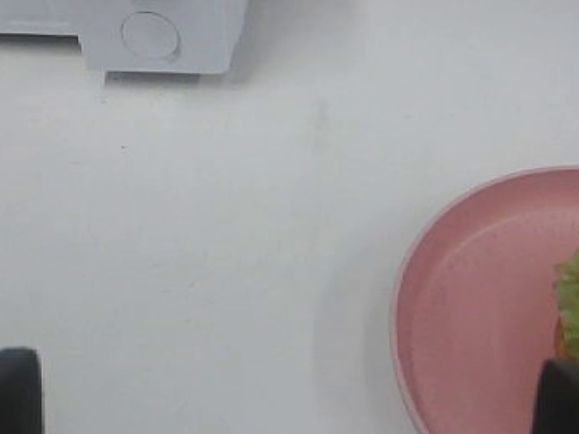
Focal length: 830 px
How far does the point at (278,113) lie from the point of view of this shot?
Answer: The point at (278,113) sits about 49.9 cm away.
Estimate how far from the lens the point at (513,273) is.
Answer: Somewhere near 40.9 cm.
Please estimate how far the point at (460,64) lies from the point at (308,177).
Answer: Looks like 12.9 cm.
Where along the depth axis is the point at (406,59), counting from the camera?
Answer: Somewhere near 52.1 cm.
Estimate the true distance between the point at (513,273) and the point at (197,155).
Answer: Roughly 18.8 cm in a straight line.
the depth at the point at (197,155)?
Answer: About 47.9 cm.
